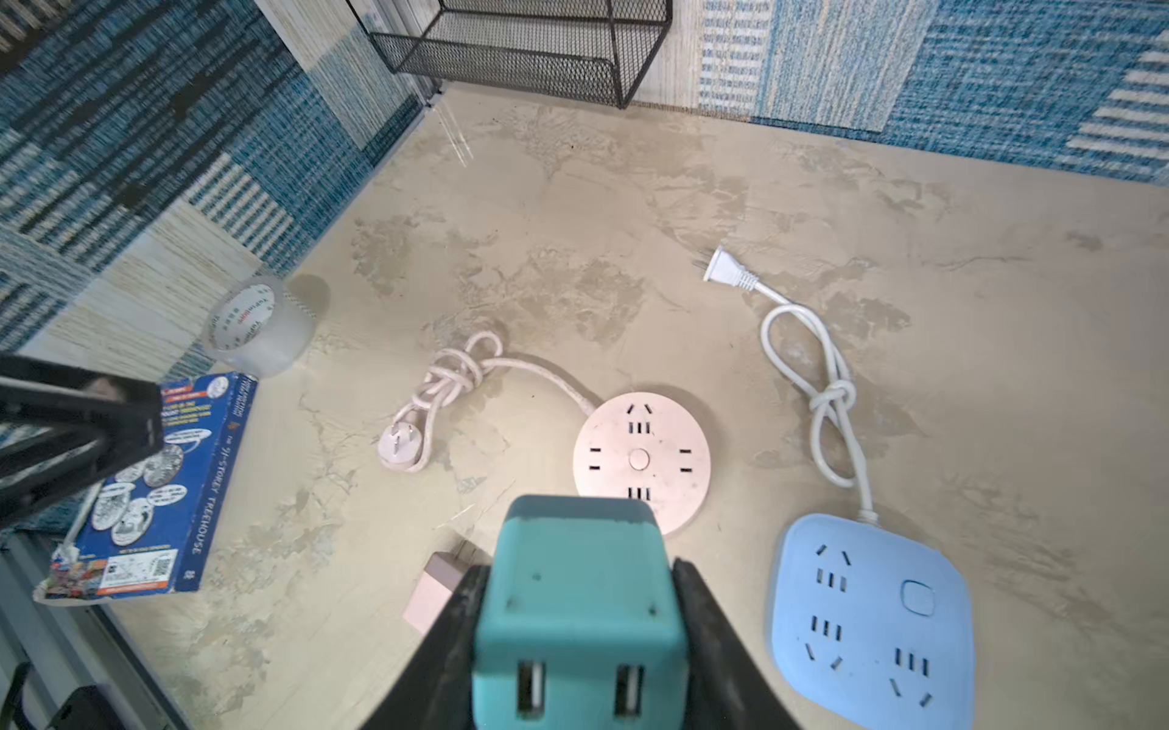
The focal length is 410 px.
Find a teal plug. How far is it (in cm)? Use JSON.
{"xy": [582, 629], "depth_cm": 7.4}
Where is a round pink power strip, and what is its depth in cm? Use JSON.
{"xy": [643, 452], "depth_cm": 30.1}
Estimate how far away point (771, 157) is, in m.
0.43
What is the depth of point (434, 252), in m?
0.48
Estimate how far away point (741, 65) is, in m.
0.44
